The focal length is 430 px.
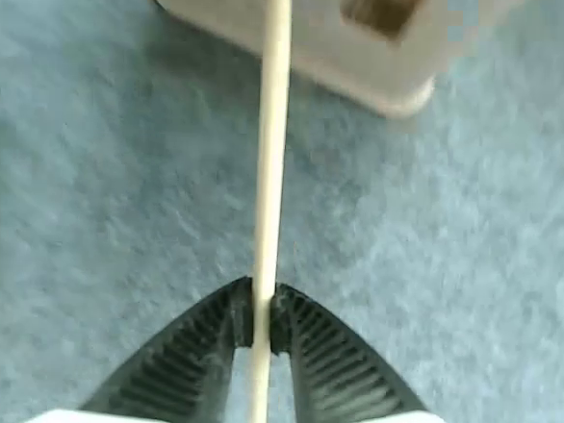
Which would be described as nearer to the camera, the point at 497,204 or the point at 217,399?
the point at 217,399

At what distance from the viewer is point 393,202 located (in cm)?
20.7

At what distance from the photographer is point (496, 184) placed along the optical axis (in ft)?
0.68

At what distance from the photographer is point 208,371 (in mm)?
91

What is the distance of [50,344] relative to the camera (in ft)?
0.67

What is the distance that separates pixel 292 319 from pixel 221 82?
0.14 m

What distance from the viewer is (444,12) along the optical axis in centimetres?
12.0

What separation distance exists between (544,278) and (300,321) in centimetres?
15.5

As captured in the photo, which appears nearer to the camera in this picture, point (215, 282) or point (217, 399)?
point (217, 399)

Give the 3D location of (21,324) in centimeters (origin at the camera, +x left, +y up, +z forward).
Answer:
(12.0, -5.2, 20.3)

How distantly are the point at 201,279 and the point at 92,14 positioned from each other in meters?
0.13

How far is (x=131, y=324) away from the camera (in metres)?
0.20

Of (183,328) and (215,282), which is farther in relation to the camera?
(215,282)

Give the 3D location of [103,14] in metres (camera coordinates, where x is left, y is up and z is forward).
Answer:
(0.084, 0.092, 0.205)

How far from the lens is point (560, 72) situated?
20.8 centimetres

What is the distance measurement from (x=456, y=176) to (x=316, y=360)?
0.14 m

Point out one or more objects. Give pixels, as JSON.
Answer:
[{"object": "single wooden chopstick", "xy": [273, 153]}]

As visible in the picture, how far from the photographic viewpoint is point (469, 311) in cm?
20.6
